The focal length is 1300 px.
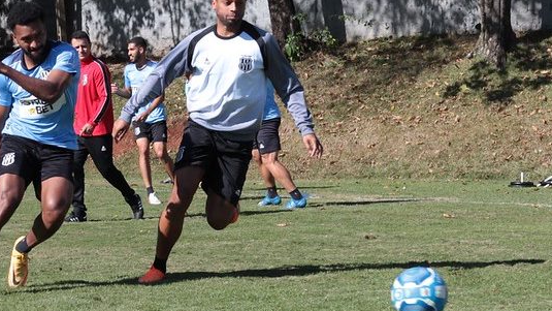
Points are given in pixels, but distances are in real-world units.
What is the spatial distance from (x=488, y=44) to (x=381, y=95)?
238cm

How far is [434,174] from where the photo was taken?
22.8 meters

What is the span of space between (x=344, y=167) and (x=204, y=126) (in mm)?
15323

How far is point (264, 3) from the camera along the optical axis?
30519 millimetres

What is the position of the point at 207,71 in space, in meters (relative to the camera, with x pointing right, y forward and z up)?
(-0.46, 8.84, 0.57)

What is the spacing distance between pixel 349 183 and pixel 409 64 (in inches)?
259

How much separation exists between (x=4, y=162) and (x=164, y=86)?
48.1 inches

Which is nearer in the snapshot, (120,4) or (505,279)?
(505,279)

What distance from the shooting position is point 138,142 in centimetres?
1675

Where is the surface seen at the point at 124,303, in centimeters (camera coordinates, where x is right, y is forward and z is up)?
(-92, 787, -90)

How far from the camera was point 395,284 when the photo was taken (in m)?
6.89

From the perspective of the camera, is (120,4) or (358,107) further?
(120,4)

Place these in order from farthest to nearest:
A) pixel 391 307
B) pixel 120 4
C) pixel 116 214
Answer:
pixel 120 4 → pixel 116 214 → pixel 391 307

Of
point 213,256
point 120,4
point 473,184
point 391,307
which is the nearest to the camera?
point 391,307

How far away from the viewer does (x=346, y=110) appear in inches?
1050

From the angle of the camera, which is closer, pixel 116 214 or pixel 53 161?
pixel 53 161

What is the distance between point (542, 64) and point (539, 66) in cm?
7

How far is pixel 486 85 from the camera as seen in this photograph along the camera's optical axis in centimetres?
2549

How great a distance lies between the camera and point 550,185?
19.9 m

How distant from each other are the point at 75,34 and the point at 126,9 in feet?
65.3

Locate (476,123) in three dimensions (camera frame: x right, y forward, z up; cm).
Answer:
(370, 2419, 59)

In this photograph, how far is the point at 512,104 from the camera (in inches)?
964

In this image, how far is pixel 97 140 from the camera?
14578 mm
